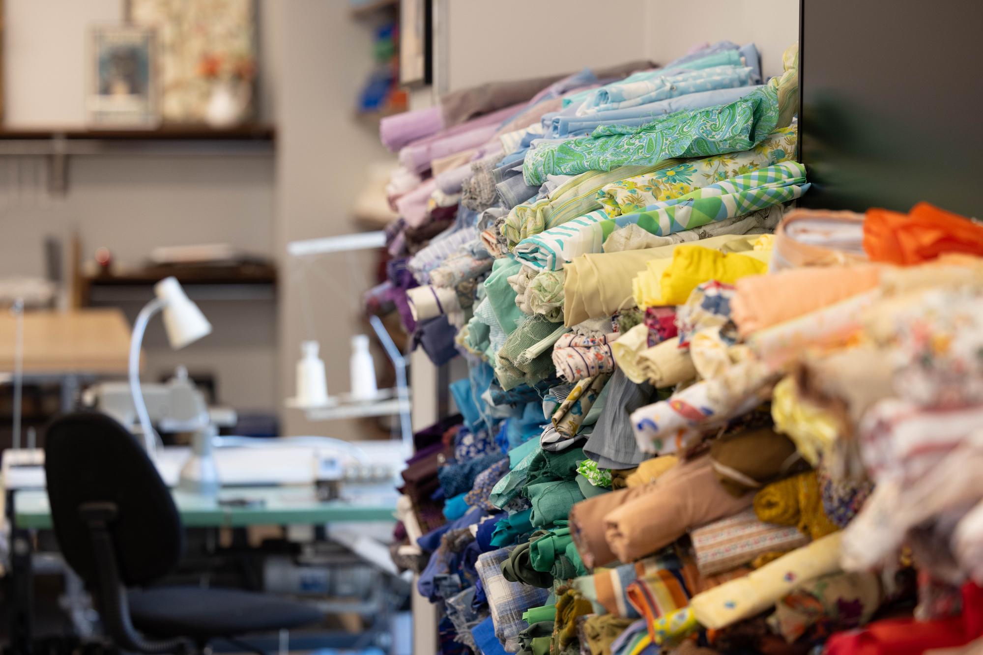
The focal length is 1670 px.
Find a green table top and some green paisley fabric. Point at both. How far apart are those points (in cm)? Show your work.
Green table top: at (232, 515), depth ≈ 398.3 cm
Green paisley fabric: at (671, 135), depth ≈ 251.3 cm
Difference in the image plane ≈ 115.5 cm
Depth difference = 398.3 - 251.3 = 147.0 cm
Total distance = √(difference in the image plane² + depth difference²) = √(115.5² + 147.0²) = 186.9 cm
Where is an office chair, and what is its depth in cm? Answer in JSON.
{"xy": [138, 546], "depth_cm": 367.3}
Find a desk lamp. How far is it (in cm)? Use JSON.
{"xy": [177, 333], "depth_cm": 426.5}
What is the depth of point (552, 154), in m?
2.564
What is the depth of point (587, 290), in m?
2.353
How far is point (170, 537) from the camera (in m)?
3.661
